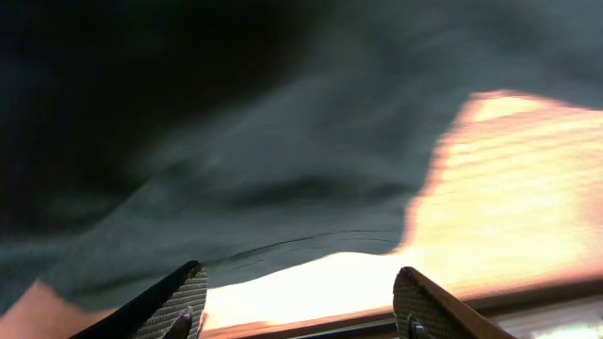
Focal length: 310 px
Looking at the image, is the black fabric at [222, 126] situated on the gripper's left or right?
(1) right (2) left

2

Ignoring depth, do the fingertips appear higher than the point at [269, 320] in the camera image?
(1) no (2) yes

2

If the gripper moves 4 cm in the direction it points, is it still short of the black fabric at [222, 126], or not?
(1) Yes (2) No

2

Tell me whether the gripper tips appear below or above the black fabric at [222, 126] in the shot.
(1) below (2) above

1

